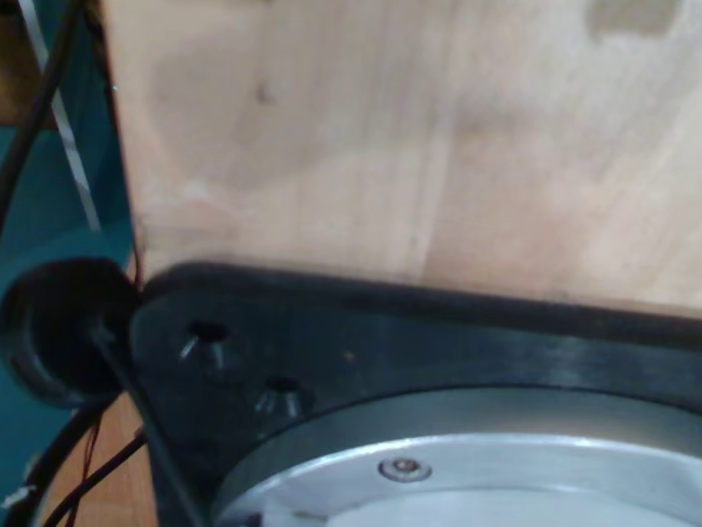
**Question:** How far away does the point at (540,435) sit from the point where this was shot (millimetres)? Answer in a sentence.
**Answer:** From where the picture was taken, the point at (540,435) is about 127 mm away.

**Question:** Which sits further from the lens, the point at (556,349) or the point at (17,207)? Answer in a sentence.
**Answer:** As for the point at (17,207) and the point at (556,349), the farther away is the point at (17,207).

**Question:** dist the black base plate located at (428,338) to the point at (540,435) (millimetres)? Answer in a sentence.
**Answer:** The direct distance between the black base plate located at (428,338) and the point at (540,435) works out to 21 mm.

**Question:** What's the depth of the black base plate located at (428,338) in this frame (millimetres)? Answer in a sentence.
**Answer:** The range from the camera to the black base plate located at (428,338) is 126 mm.

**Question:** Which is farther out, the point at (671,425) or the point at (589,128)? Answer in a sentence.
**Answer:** Seen from the camera, of the point at (671,425) and the point at (589,128) the further one is the point at (671,425).

